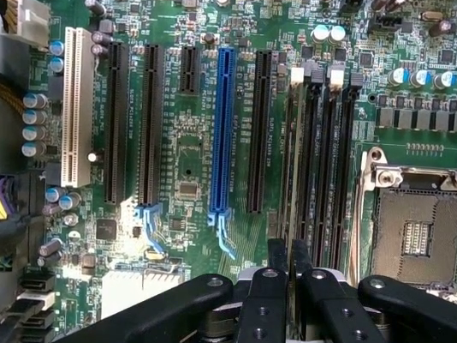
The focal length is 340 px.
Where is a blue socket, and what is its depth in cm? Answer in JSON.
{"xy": [222, 124], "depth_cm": 18.3}
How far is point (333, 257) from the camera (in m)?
0.20
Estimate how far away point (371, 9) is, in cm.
18.8
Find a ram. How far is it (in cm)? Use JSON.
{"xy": [292, 159], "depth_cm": 19.1}
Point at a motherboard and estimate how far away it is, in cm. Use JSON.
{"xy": [183, 159], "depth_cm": 19.4}
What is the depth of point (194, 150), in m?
0.19
